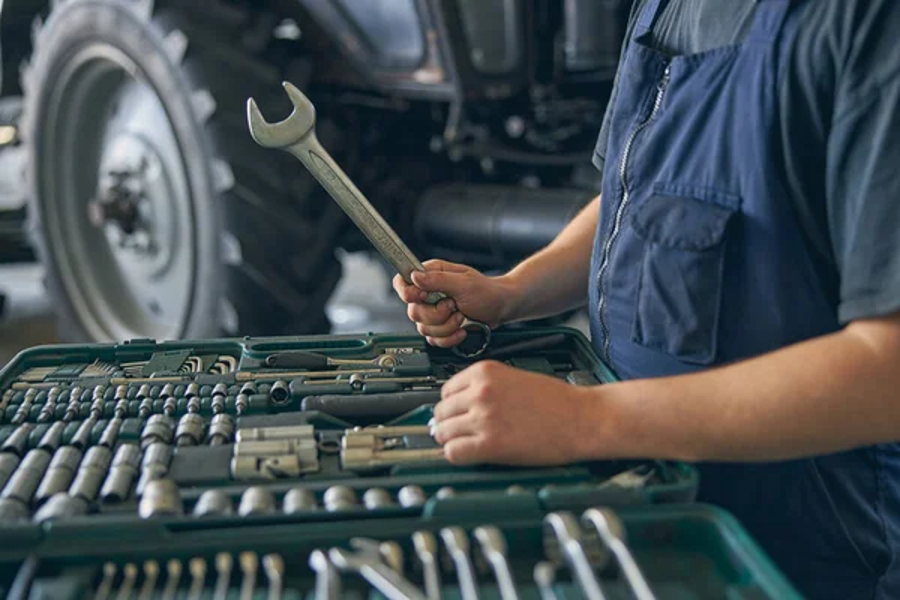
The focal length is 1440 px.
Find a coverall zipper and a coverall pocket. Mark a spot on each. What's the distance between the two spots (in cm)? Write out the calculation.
Coverall zipper: at (621, 207), depth ≈ 132.7 cm
Coverall pocket: at (681, 270), depth ≈ 123.5 cm
Offset in the image plane ≈ 7.2 cm
Depth offset = 132.7 − 123.5 = 9.2 cm
Straight-line distance = √(offset in the image plane² + depth offset²) = √(7.2² + 9.2²) = 11.7 cm
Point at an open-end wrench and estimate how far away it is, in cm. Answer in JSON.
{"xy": [344, 192], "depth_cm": 136.9}
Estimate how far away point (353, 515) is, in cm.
113.0
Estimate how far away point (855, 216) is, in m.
1.113
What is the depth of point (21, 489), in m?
1.174
